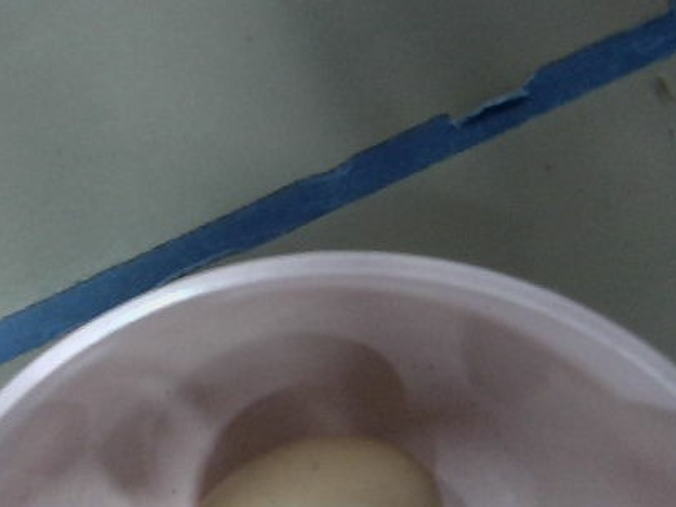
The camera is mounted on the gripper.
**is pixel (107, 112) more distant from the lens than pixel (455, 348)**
yes

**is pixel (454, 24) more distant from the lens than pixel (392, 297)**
yes

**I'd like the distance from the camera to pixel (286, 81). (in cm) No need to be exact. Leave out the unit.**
18

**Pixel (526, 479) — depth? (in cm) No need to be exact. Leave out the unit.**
17

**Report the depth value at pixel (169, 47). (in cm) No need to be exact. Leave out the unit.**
18

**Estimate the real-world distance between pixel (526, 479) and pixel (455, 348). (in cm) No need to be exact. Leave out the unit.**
4

